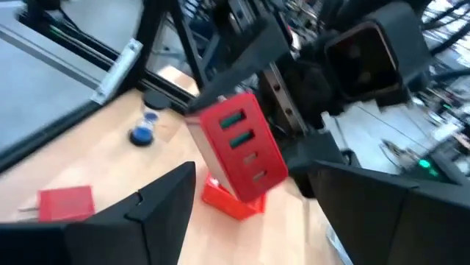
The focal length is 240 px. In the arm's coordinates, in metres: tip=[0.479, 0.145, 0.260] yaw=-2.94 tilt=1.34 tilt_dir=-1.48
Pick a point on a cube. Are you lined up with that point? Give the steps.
Cube: pixel (242, 150)
Where the gripper would land if lowered straight down: (257, 172)
Error right in the image: about -0.012 m
Error up in the image: about 0.000 m
Image right, in the arm's axes = (cos(yaw), sin(yaw)) = (cos(-2.94), sin(-2.94)) = (-0.980, -0.200)
Image up, in the arm's axes = (-sin(yaw), cos(yaw)) = (0.200, -0.980)
Move = error right * image right + error up * image up = -0.012 * (-0.980, -0.200) + 0.000 * (0.200, -0.980) = (0.012, 0.002) m
New position = tip + move = (0.479, 0.145) + (0.012, 0.002) = (0.491, 0.147) m
Distance to move = sqrt(0.012^2 + 0.002^2) = 0.012 m
Lined up (within 0.02 m)? 0.012 < 0.02, so yes
